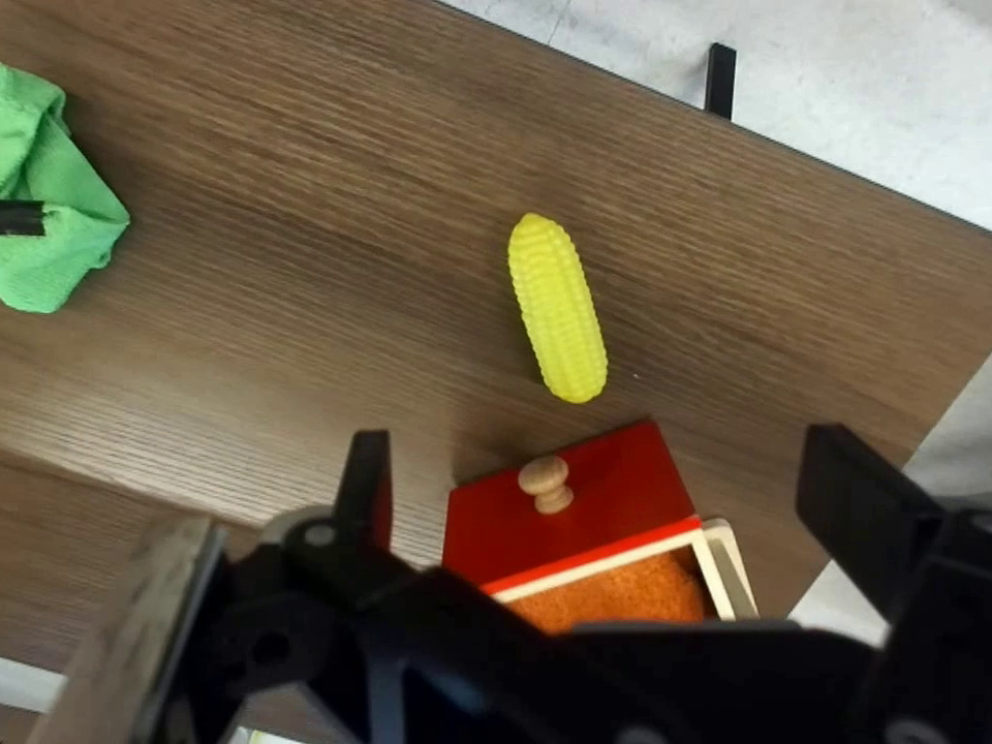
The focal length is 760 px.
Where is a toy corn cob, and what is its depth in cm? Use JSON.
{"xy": [559, 309], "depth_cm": 32.8}
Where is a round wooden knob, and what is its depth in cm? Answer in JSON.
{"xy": [545, 483], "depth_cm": 36.0}
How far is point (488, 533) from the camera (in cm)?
35.7
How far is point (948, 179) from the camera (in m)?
1.029
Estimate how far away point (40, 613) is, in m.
0.455
